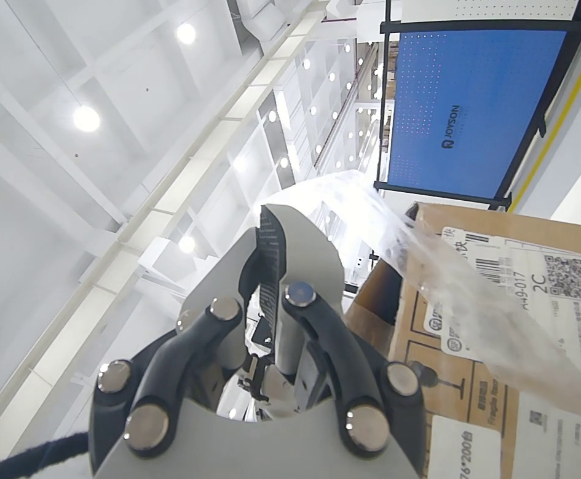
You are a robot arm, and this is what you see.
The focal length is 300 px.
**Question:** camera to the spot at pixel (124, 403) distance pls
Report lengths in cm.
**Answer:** 6.6 centimetres.

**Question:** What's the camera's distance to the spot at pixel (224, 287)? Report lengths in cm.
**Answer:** 9.8 centimetres.

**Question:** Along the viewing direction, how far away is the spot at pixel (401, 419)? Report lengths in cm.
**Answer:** 7.0 centimetres.

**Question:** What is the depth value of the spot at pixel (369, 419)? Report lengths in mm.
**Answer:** 64 millimetres.

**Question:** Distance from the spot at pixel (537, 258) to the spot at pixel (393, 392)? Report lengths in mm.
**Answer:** 167 millimetres.

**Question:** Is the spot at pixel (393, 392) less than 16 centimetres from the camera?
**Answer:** Yep.

